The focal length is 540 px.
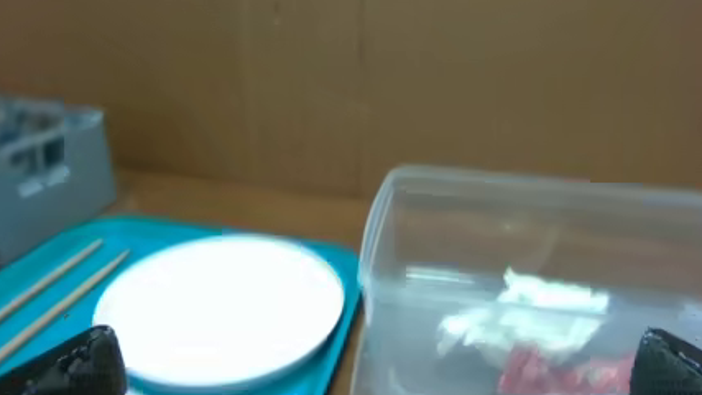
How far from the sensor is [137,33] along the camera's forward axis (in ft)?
2.150

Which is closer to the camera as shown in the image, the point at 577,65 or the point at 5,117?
the point at 577,65

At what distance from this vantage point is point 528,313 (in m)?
0.295

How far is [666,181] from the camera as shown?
561 mm

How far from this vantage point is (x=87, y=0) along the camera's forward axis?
655mm

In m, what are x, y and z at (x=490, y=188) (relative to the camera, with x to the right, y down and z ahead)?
(0.120, -0.008, 0.454)

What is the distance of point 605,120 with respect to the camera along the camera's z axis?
0.551 m

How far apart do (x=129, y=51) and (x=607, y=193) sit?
1.880ft

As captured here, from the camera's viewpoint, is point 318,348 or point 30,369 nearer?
point 30,369

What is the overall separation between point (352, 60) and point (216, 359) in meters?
0.354

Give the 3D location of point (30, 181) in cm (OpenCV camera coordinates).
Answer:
(-31.0, -1.6, 52.8)

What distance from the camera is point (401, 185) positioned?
0.455 m

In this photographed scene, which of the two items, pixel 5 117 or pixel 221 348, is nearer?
pixel 221 348

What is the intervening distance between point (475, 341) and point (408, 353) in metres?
0.042

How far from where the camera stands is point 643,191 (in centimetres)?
43.8

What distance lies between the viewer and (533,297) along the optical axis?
406mm

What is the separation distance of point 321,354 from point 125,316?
0.500ft

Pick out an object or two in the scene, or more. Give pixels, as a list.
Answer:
- napkin (528, 308)
